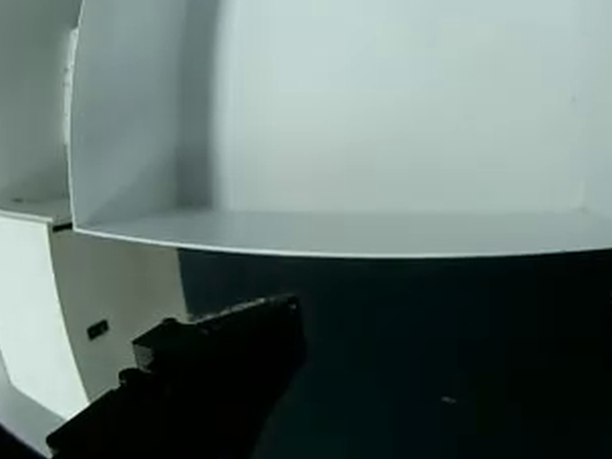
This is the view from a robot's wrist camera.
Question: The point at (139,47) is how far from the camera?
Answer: 33.3 centimeters

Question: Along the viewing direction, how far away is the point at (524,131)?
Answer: 29.7 centimeters

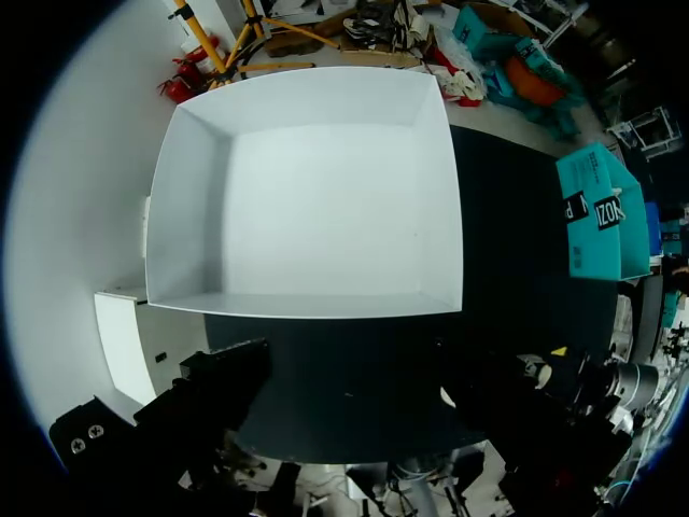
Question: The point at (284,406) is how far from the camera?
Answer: 34.8 centimeters

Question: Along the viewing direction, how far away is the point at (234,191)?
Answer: 34.3 centimeters

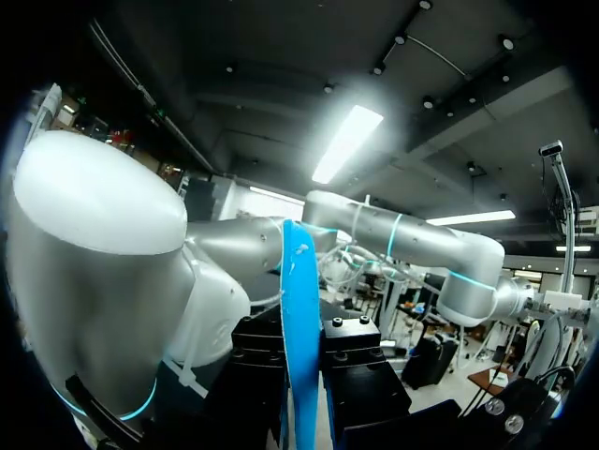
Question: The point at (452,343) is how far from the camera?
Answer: 119.8 centimeters

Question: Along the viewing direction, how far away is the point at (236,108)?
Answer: 245.6 centimeters

